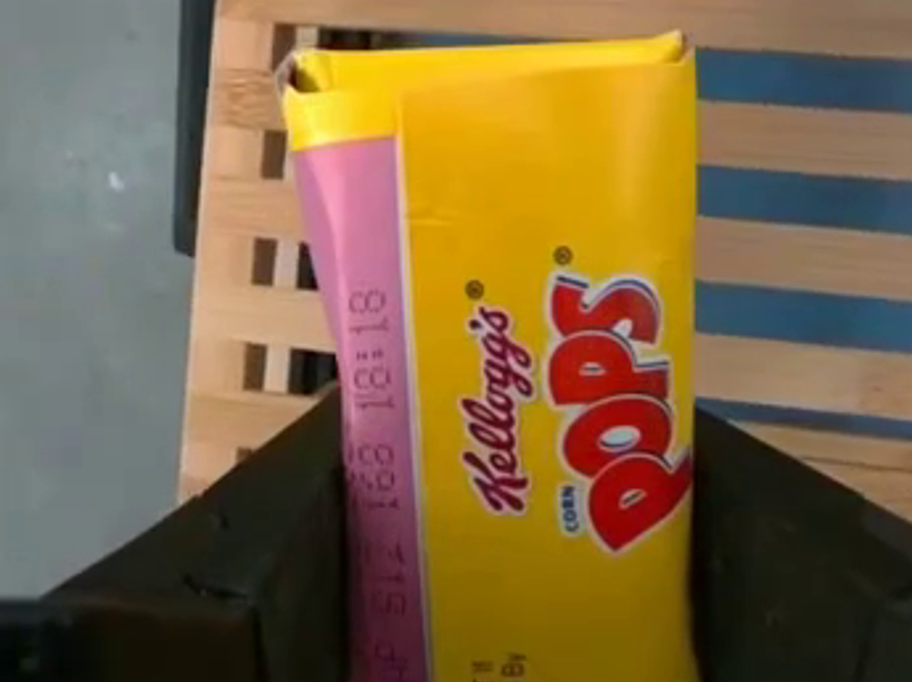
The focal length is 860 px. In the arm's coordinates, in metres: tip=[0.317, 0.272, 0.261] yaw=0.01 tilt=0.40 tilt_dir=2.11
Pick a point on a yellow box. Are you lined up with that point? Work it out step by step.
Yellow box: at (514, 347)
Where the gripper would land: (507, 424)
Gap right in the image: about 0.004 m
Gap up in the image: about 0.013 m
Image right, in the arm's axes = (cos(yaw), sin(yaw)) = (cos(0.01), sin(0.01)) = (1.000, 0.010)
Image up, in the arm's axes = (-sin(yaw), cos(yaw)) = (-0.010, 1.000)
Move = gap right * image right + gap up * image up = 0.004 * (1.000, 0.010) + 0.013 * (-0.010, 1.000) = (0.004, 0.013) m
New position = tip + move = (0.317, 0.272) + (0.004, 0.013) = (0.321, 0.285) m
Distance to move = sqrt(0.004^2 + 0.013^2) = 0.014 m
Lined up (within 0.02 m)? 0.014 < 0.02, so yes
